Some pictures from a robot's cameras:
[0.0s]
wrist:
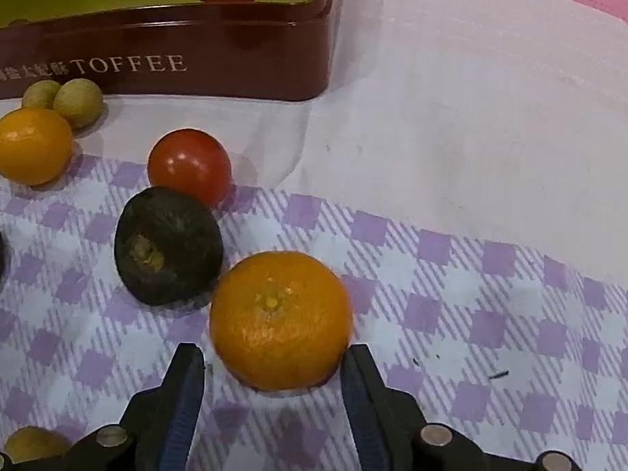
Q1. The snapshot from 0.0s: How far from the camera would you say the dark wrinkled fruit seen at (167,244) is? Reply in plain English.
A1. The distance from the camera to the dark wrinkled fruit seen at (167,244) is 13.0 centimeters.

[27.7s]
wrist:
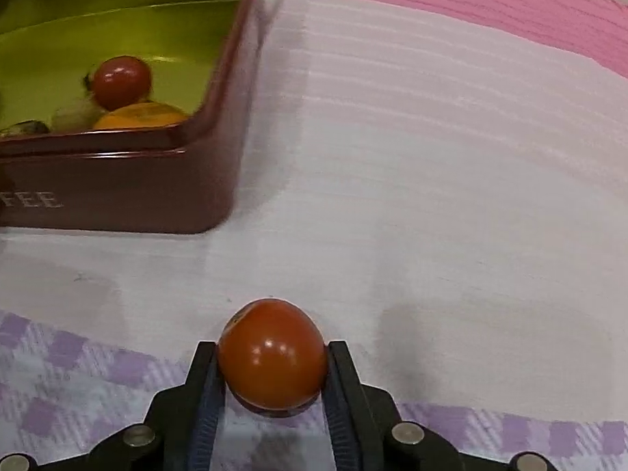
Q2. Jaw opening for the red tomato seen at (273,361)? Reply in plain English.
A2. Width-wise, the red tomato seen at (273,361) comes in at 2.9 centimeters.

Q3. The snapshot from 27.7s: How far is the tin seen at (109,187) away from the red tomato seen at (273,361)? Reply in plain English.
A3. Measured in 3D, the distance from the tin seen at (109,187) to the red tomato seen at (273,361) is 7.8 centimeters.

